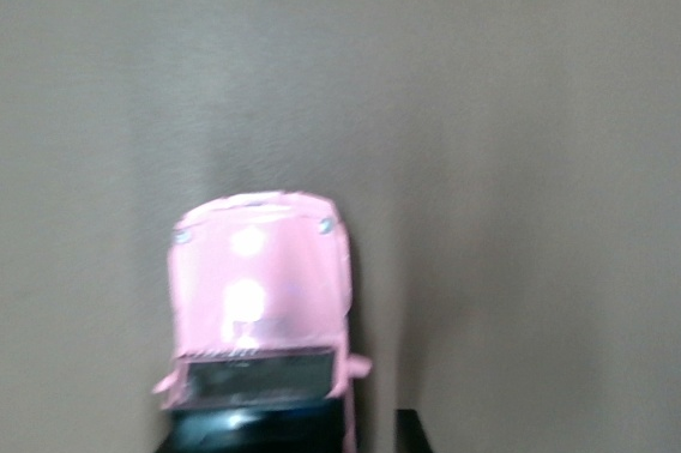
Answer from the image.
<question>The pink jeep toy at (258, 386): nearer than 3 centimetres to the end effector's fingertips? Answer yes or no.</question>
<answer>no</answer>
